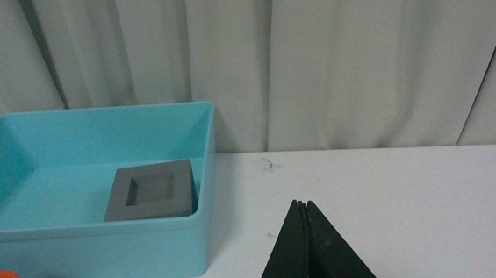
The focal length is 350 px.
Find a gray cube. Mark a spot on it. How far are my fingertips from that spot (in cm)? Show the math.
Where the fingertips would meet: at (287, 208), depth: about 10.0 cm
Gray cube: at (159, 190), depth: about 40.5 cm
Ahead = object depth - fingertip depth = 40.5 - 10.0 = 30.5 cm
Right of the fingertips: about -12.5 cm
Down from the fingertips: about 4.9 cm
Distance = sqrt(ahead^2 + right^2 + down^2) = sqrt(30.5^2 + (-12.5)^2 + 4.9^2) = 33.3 cm
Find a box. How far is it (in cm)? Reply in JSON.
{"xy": [47, 164], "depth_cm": 55.7}
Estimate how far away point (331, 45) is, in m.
0.47
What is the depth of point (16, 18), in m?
0.45
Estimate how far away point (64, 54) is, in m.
0.49
